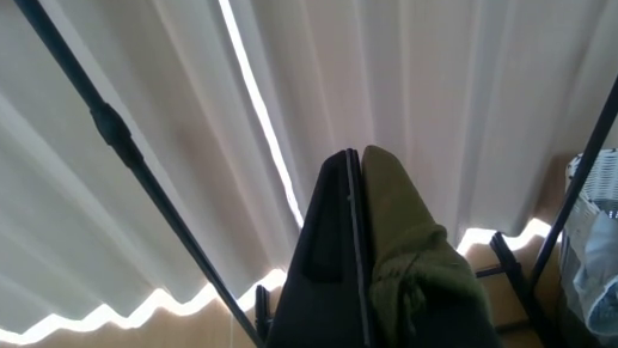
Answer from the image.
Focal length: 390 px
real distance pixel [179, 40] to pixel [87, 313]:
38.2 in
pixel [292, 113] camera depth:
28.5 in
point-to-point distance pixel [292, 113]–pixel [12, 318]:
44.0 in
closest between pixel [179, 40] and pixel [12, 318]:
pixel [179, 40]
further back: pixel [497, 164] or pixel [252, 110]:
pixel [497, 164]
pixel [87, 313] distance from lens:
47.5 in
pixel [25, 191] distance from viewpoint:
33.2 in
